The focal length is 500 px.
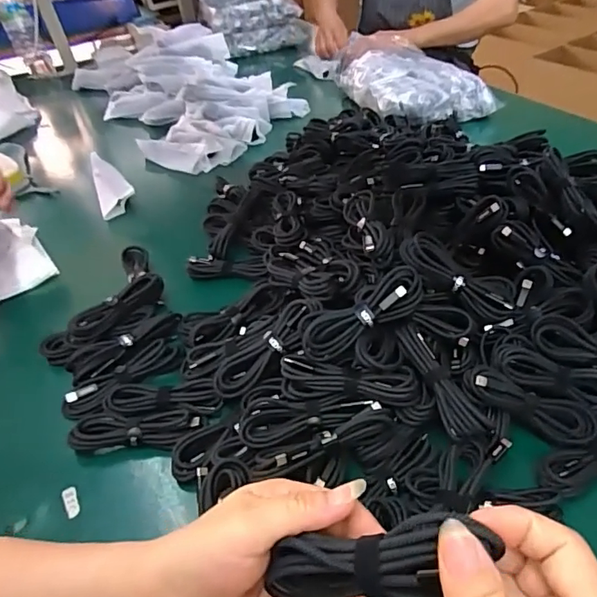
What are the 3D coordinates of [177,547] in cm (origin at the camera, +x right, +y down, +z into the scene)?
(-5.5, 11.9, 24.3)

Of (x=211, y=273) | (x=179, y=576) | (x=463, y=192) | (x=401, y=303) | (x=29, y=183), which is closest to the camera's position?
(x=179, y=576)

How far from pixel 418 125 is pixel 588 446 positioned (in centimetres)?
63.6

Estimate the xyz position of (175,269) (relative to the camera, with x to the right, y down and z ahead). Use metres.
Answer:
(-0.276, -0.064, 1.233)

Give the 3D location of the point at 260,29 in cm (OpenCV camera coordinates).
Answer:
(-8.0, -65.7, 127.2)

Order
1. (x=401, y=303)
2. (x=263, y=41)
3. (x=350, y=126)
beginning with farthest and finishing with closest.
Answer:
1. (x=263, y=41)
2. (x=350, y=126)
3. (x=401, y=303)

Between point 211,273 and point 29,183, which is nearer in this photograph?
point 211,273

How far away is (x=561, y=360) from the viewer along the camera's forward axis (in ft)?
1.281

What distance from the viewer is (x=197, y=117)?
3.185 ft

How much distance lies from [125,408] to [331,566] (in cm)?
30.6

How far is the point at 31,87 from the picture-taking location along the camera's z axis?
1.289 m

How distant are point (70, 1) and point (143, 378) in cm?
131.6

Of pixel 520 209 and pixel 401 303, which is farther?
pixel 520 209

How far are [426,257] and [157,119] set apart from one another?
0.765 meters

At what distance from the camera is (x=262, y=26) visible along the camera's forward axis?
126.9 cm

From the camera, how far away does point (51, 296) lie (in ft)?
2.333

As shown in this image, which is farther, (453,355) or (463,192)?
(463,192)

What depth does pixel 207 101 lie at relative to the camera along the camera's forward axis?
0.983m

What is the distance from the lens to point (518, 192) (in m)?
0.536

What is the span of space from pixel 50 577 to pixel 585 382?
1.283 ft

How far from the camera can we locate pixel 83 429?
458mm

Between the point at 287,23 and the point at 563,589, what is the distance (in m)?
1.372

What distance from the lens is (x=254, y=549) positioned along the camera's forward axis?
8.90 inches
